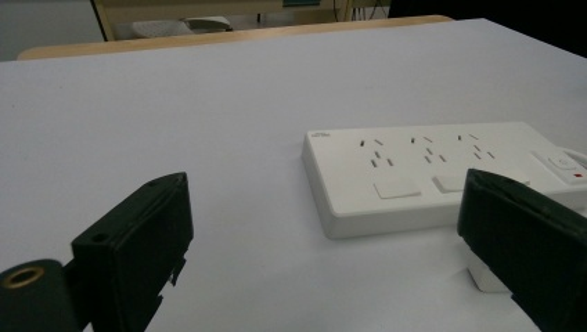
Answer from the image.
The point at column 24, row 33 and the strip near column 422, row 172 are 1424mm apart.
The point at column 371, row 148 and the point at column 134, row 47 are 382mm apart.
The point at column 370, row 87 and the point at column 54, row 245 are 322mm apart.
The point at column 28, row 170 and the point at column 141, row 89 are 130mm apart.
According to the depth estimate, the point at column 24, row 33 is 1058mm from the camera.
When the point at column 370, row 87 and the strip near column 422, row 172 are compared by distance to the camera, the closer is the strip near column 422, row 172.
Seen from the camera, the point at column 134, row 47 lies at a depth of 427mm.
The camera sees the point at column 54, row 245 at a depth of 174mm.
